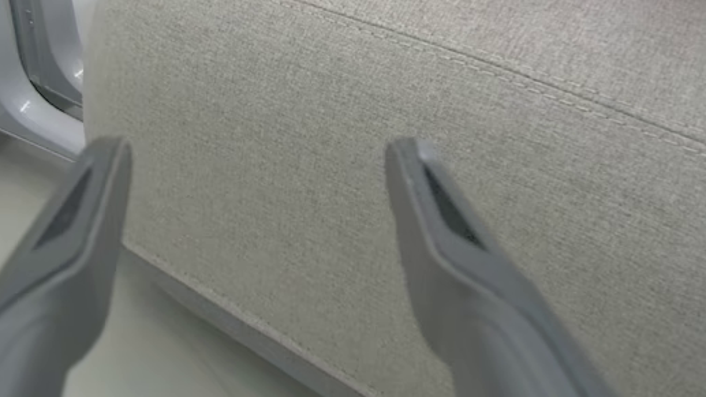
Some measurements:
Which is closer: the grey fabric seat located at (637,116), the spot at (404,388)?
the grey fabric seat located at (637,116)
Guess how far the spot at (107,19) is from the lens. A rough figure will do.
390 millimeters
What's the z-distance of the spot at (593,259) from the camera? A rough figure will do.
290 millimeters
